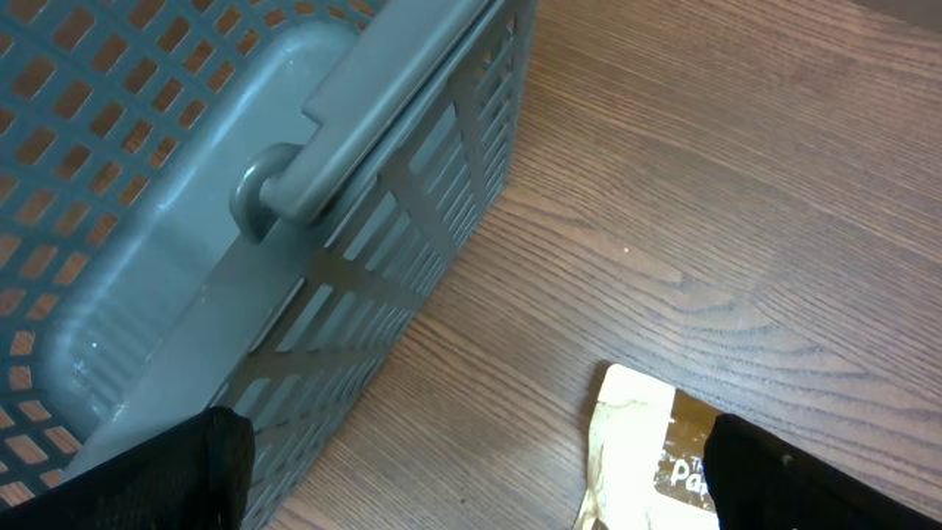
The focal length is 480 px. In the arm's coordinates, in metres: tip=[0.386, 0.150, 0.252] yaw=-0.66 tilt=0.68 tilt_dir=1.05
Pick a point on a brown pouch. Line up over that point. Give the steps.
Brown pouch: at (646, 451)
Going straight down, the gripper lands at: (510, 389)
Gap right in the picture ≈ 0.084 m
Gap up in the picture ≈ -0.033 m
Picture right, in the arm's axes = (cos(yaw), sin(yaw)) = (cos(-0.66), sin(-0.66)) = (0.790, -0.613)
Picture up, in the arm's axes = (-sin(yaw), cos(yaw)) = (0.613, 0.790)
Move = gap right * picture right + gap up * picture up = 0.084 * (0.790, -0.613) + (-0.033) * (0.613, 0.790) = (0.046, -0.078) m
Goal = tip + move = (0.386, 0.150) + (0.046, -0.078) = (0.432, 0.072) m
Distance to move = sqrt(0.046^2 + (-0.078)^2) = 0.091 m
Already lined up (within 0.02 m)? 0.091 >= 0.02, so no
